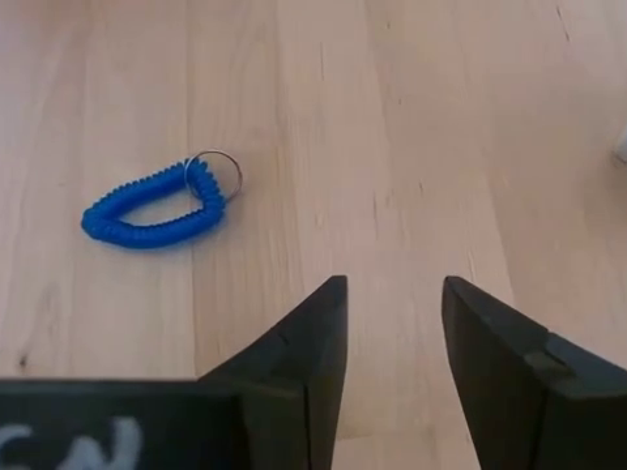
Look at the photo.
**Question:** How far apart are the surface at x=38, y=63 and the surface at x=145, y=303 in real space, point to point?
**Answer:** approx. 128 mm

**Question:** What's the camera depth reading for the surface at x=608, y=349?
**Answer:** approx. 180 mm

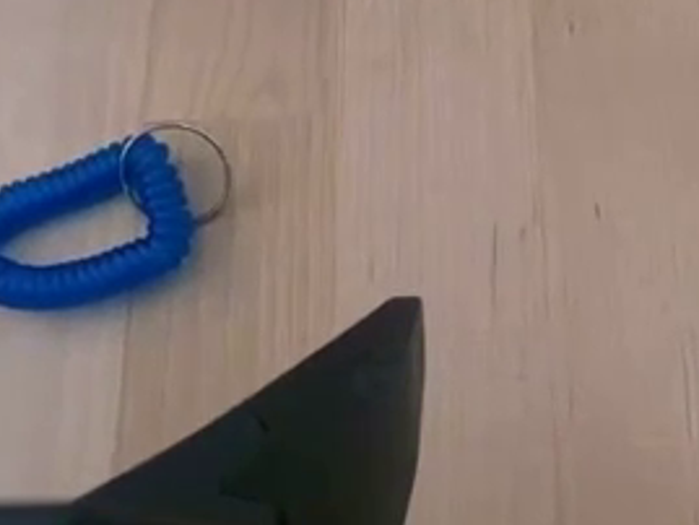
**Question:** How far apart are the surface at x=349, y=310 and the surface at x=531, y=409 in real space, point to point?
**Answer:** approx. 45 mm

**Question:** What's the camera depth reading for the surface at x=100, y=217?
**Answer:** approx. 205 mm

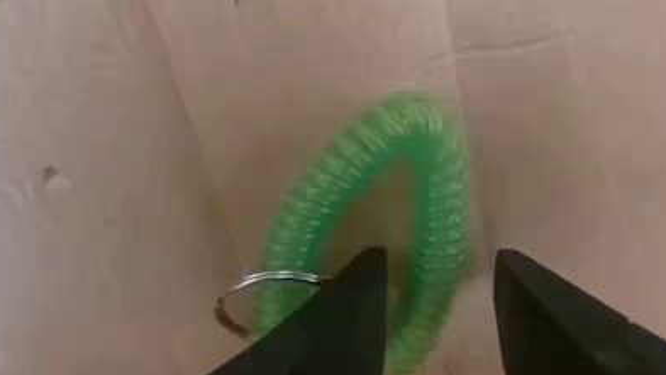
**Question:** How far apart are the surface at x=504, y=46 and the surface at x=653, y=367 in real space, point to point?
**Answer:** approx. 57 mm

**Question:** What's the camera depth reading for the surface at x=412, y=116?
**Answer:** approx. 93 mm

